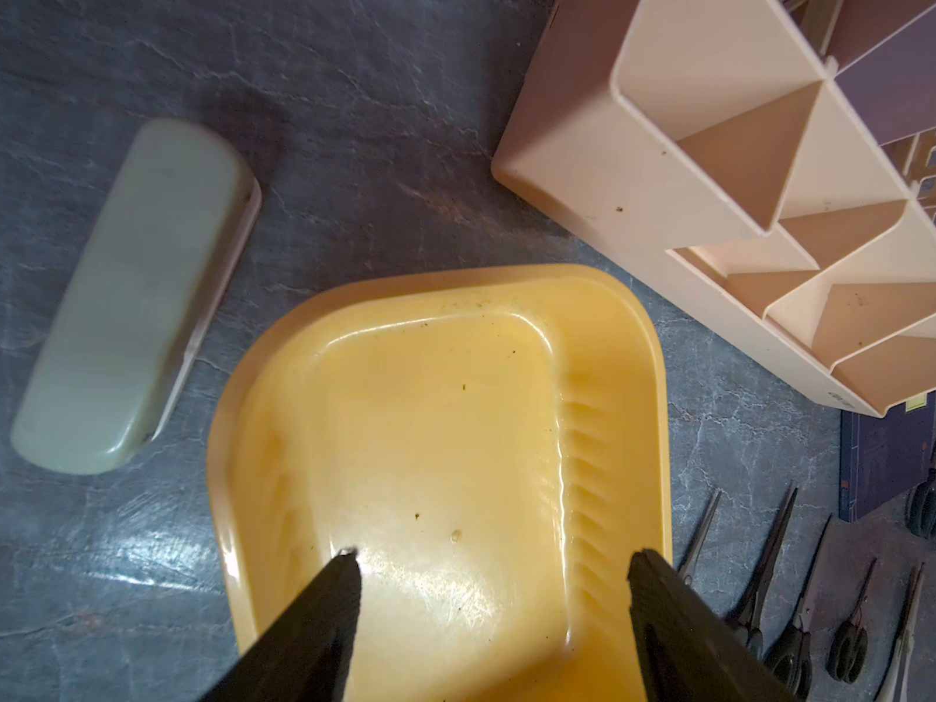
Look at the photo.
Question: Does the shallow yellow plastic storage box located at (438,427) lie left or right of the jaws?
Answer: left

Question: Does the metal scissors located at (789,654) lie left or right of the jaws?
Answer: right

Question: What vertical jog, in the gripper's own frame, puts the fingertips in line with the metal scissors located at (789,654)? (in cm) No need to be exact. Don't use digits.
Answer: down by twenty-eight centimetres

Question: Moving forward 13 centimetres along where it's aimed, does the hand stay short of the shallow yellow plastic storage box? (Y/N)
Answer: N

